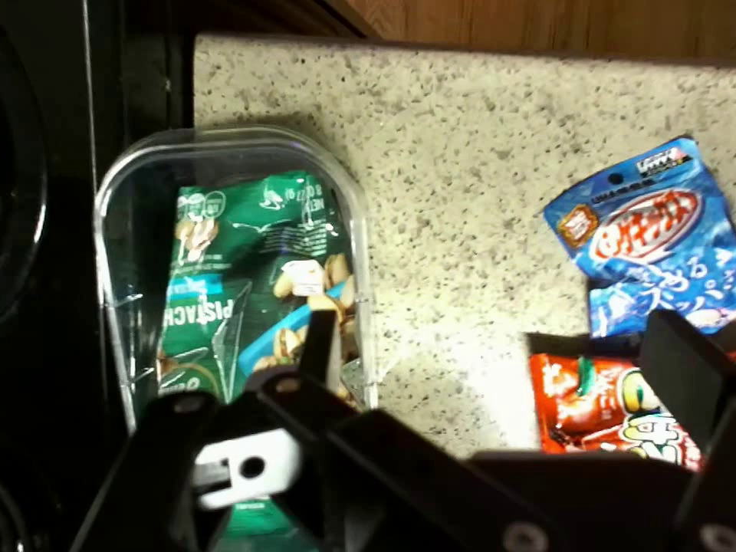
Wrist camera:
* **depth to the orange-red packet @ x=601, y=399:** 30.5cm.
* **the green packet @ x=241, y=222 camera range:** 28.5cm.
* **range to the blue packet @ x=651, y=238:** 27.9cm.
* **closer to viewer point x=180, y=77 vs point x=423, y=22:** Point x=180, y=77.
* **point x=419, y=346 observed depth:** 34.0cm.
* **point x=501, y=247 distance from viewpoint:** 31.7cm.
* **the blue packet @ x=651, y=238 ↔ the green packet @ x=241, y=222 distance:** 20.7cm.
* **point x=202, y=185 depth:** 29.6cm.
